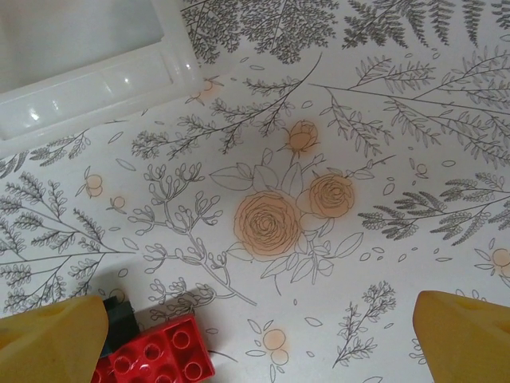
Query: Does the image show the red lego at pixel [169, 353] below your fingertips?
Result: yes
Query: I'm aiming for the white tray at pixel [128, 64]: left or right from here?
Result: left
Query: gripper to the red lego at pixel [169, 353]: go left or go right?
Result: left
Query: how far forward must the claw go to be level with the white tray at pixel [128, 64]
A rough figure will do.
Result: 9 centimetres
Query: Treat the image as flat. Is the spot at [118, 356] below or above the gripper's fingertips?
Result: below
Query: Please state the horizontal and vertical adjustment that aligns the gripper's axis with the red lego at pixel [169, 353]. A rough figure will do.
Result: 5 centimetres to the left, 7 centimetres down
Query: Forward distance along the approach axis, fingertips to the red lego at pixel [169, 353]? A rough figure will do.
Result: 4 centimetres
